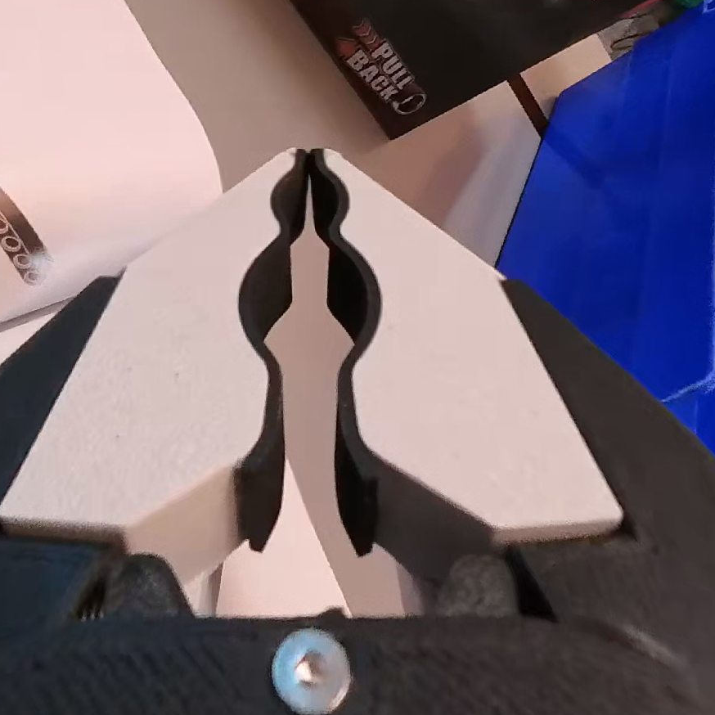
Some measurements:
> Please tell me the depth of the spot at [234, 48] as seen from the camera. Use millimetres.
Approximately 215 millimetres.
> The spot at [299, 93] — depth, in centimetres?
Approximately 23.5 centimetres.
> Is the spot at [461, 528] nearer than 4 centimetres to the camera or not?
No.
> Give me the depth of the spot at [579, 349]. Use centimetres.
Approximately 8.8 centimetres.
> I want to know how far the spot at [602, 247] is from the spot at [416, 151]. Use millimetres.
Approximately 88 millimetres.
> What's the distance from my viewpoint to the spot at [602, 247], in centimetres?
Approximately 25.2 centimetres.
